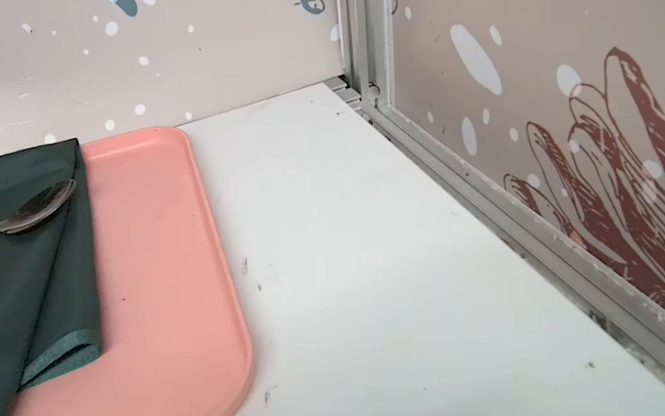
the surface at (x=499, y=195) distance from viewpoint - 412 mm
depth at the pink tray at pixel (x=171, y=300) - 290 mm
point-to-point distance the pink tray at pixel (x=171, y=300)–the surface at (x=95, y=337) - 44 mm
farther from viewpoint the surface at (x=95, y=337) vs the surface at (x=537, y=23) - the surface at (x=537, y=23)
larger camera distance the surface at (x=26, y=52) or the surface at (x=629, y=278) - the surface at (x=26, y=52)
